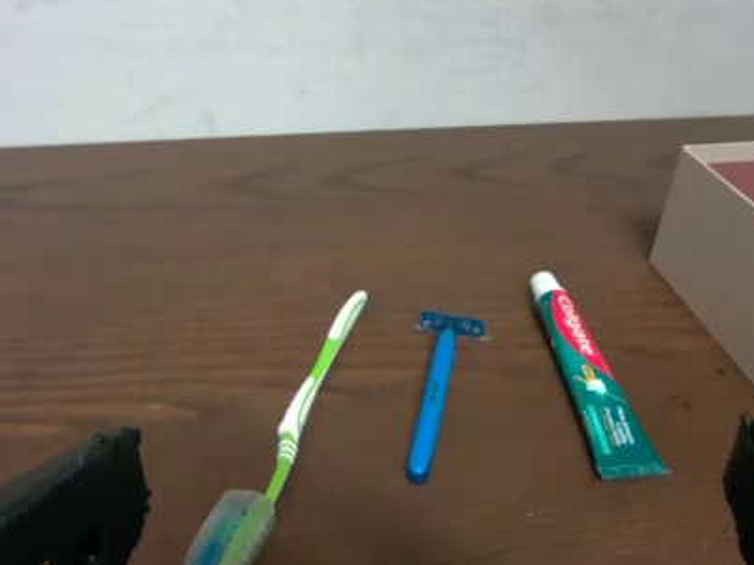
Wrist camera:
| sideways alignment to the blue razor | right 0.6 inches |
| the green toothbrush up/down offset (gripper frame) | down 5.6 inches |
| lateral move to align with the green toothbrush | left 3.0 inches |
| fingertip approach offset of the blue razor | 9.2 inches |
